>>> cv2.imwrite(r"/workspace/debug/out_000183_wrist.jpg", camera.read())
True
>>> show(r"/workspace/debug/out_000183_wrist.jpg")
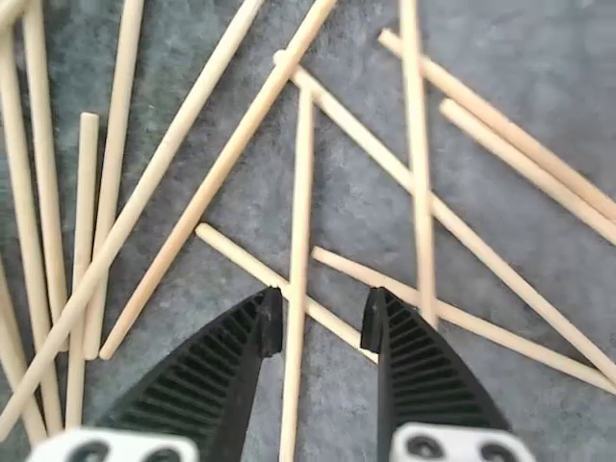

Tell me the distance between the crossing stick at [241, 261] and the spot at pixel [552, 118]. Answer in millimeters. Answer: 121 mm
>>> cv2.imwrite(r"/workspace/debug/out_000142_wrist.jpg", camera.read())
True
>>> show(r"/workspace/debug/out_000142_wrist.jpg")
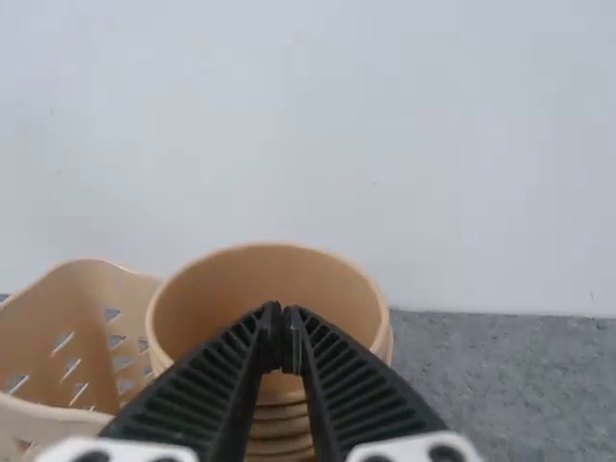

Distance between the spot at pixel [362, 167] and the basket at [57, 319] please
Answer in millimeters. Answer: 259 mm
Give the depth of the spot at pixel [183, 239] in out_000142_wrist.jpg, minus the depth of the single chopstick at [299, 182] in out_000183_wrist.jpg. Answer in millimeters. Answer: 259 mm
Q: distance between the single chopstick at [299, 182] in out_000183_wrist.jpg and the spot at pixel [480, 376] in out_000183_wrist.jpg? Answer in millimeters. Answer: 105 mm
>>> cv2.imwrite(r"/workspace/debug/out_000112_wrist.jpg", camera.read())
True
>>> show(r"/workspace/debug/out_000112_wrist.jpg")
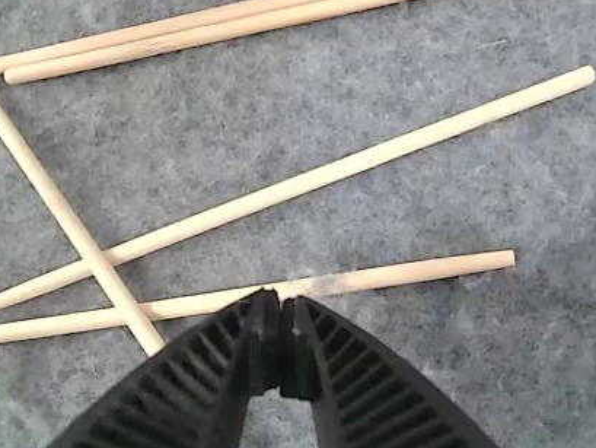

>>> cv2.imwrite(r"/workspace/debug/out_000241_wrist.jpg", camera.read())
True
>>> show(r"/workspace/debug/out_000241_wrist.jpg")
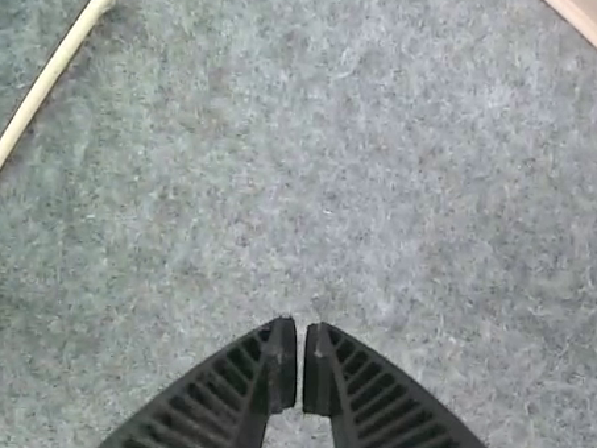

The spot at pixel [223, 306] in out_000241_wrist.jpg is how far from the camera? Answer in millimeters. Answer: 256 mm
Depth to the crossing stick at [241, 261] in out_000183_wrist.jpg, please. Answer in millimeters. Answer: 157 mm
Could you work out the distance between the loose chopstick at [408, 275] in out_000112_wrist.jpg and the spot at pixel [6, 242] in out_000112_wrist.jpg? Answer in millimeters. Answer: 128 mm
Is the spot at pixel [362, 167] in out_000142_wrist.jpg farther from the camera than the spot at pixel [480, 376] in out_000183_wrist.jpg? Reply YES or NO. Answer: YES
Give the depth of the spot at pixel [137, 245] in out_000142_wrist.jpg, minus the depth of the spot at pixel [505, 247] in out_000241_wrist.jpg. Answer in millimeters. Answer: 164 mm
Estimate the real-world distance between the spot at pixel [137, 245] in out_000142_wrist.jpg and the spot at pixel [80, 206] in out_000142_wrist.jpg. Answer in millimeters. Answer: 60 mm
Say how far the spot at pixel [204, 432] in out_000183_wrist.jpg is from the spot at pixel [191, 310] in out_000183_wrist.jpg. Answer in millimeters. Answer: 89 mm
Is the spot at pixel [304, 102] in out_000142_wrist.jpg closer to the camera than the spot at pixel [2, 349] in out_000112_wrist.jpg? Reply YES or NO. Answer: NO
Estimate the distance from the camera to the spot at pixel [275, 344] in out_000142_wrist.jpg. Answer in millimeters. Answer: 117 mm
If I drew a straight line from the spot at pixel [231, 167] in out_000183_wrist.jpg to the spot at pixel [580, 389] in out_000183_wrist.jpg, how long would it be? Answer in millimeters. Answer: 162 mm
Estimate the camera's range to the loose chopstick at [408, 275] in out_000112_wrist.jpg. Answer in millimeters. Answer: 182 mm
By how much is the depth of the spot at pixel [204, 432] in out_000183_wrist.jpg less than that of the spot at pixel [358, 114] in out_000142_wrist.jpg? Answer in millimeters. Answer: 274 mm
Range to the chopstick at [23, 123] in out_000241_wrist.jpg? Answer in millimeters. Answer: 254 mm
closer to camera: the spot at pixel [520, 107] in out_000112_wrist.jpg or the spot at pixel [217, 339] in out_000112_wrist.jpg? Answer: The spot at pixel [217, 339] in out_000112_wrist.jpg
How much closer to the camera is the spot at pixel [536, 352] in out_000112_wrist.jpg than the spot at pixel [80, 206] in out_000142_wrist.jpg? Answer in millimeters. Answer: 218 mm
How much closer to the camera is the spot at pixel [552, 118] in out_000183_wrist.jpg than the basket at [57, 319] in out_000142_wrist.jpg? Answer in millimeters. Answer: 34 mm
